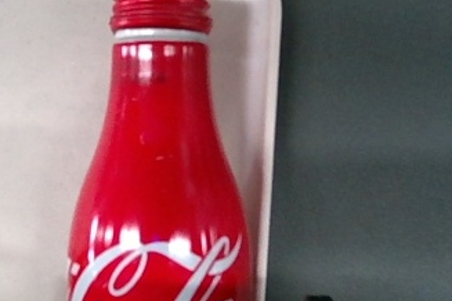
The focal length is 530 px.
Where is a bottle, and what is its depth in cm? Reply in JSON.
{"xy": [162, 247], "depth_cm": 13.4}
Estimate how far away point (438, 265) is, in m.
0.182
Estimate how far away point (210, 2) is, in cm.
18.0
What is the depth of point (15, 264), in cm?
18.5
